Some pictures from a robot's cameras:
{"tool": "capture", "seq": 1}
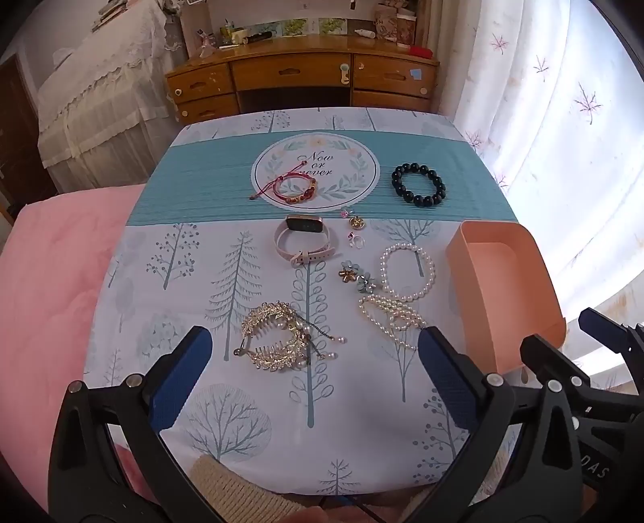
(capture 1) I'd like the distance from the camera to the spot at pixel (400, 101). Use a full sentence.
In camera coordinates, the spot at pixel (400, 101) has a depth of 0.850 metres.

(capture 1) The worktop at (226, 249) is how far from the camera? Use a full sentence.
Judging by eye, the worktop at (226, 249) is 0.296 metres from the camera.

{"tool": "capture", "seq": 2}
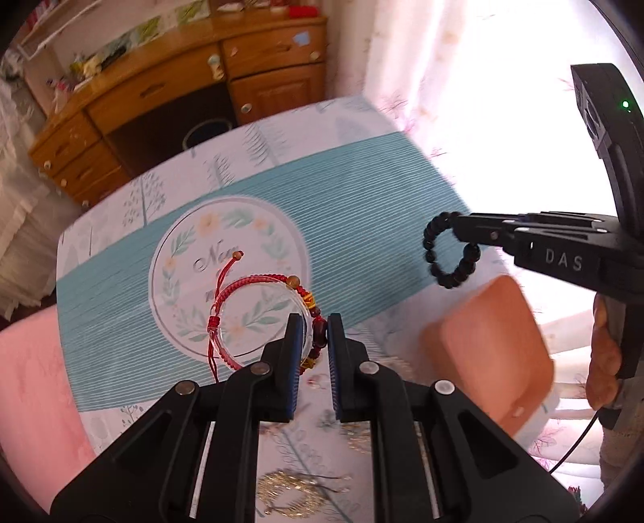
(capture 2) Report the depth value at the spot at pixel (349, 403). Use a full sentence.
Judging by eye, the spot at pixel (349, 403) is 0.067 metres from the camera.

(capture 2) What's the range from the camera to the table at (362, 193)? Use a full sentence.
The table at (362, 193) lies at roughly 0.308 metres from the camera.

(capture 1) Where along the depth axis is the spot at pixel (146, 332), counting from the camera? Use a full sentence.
The camera sees the spot at pixel (146, 332) at a depth of 0.237 metres.

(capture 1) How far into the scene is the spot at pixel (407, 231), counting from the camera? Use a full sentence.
From where the picture was taken, the spot at pixel (407, 231) is about 0.299 metres away.

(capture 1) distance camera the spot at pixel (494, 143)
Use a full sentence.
The spot at pixel (494, 143) lies at roughly 0.460 metres from the camera.

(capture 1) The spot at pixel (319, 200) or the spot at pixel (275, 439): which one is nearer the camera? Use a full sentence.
Between the spot at pixel (319, 200) and the spot at pixel (275, 439), the one more in the foreground is the spot at pixel (275, 439).

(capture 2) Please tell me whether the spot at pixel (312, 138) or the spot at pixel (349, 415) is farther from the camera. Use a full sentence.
Depth comparison of the spot at pixel (312, 138) and the spot at pixel (349, 415): the farther is the spot at pixel (312, 138).

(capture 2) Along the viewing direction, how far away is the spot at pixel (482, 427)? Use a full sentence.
Looking through the camera, the spot at pixel (482, 427) is about 0.045 metres away.

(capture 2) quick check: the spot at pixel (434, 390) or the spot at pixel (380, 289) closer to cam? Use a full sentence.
Out of the spot at pixel (434, 390) and the spot at pixel (380, 289), closest to the camera is the spot at pixel (434, 390).

